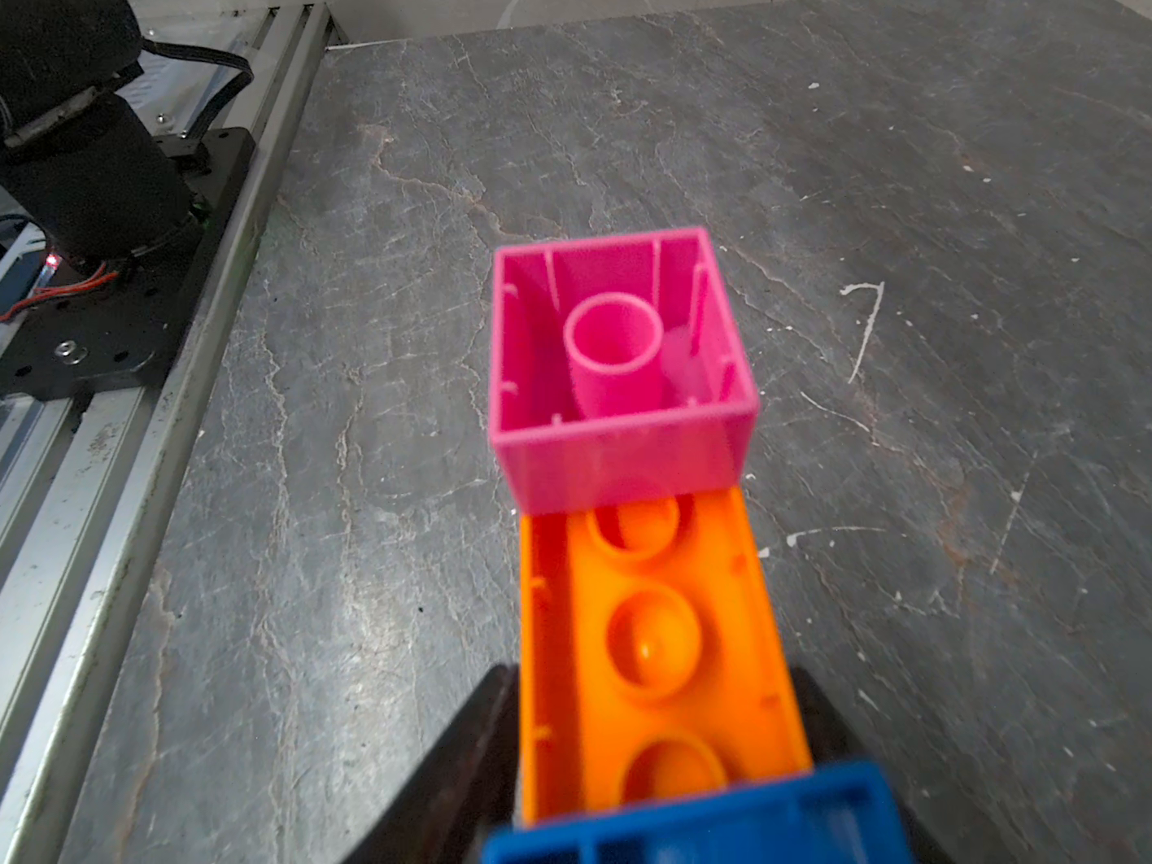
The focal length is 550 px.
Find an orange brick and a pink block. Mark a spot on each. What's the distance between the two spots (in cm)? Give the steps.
Orange brick: at (659, 706), depth: about 6.7 cm
Pink block: at (621, 381), depth: about 7.4 cm
Difference in the image plane: about 3.8 cm
Depth difference = 7.4 - 6.7 = 0.7 cm
Straight-line distance = sqrt(difference in the image plane^2 + depth difference^2) = sqrt(3.8^2 + 0.7^2) = 3.9 cm
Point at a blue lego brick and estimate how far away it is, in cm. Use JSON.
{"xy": [826, 818], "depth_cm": 6.0}
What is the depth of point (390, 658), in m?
0.188
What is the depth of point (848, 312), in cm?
27.7
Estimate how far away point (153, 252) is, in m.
0.282
